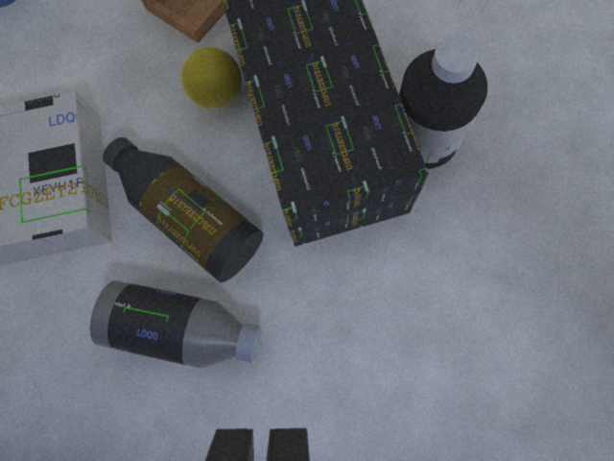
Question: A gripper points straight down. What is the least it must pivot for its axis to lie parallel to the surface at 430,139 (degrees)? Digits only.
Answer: 0

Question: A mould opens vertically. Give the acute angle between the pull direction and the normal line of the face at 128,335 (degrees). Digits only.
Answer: 31

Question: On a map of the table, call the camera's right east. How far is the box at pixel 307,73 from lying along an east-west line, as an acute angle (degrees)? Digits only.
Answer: 74

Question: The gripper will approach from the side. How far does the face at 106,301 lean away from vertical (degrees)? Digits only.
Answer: 72

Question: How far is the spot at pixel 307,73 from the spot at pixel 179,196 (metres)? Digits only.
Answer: 0.14

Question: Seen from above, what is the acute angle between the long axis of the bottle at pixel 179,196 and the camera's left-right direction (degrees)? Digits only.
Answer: 40

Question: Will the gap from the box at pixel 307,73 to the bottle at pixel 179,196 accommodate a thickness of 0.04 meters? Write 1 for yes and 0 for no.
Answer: 0

